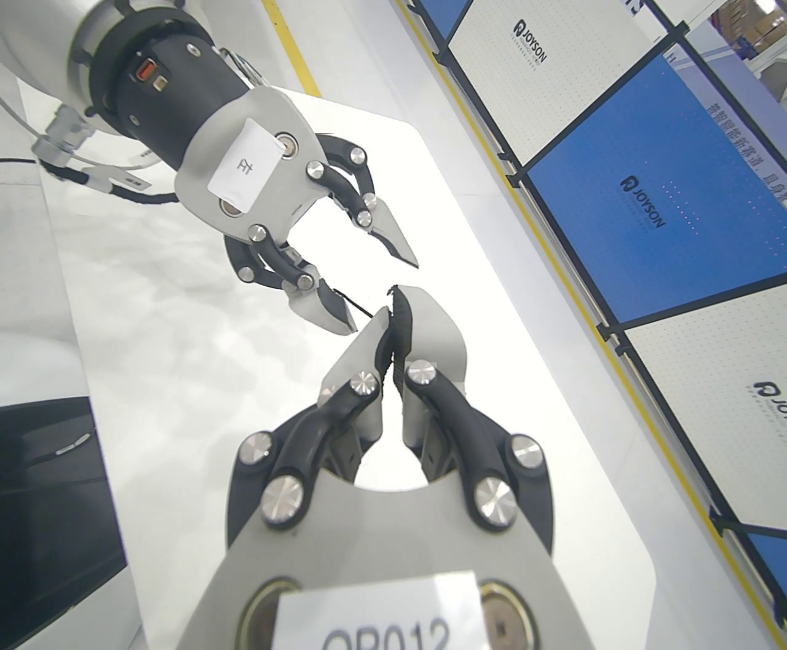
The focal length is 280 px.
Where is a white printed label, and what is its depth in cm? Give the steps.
Position in the image: (244, 170)
Endpoints: (226, 201), (267, 132)
Span in the image = √((267 - 226)² + (201 - 132)²) = 80 px
Actual span ≈ 3.9 cm
Distance = focal length · actual span / span in the image = 280 · 3.9 / 80 = 13.7 cm
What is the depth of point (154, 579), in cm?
18.7
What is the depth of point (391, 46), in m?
2.141
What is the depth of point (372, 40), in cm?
202.6
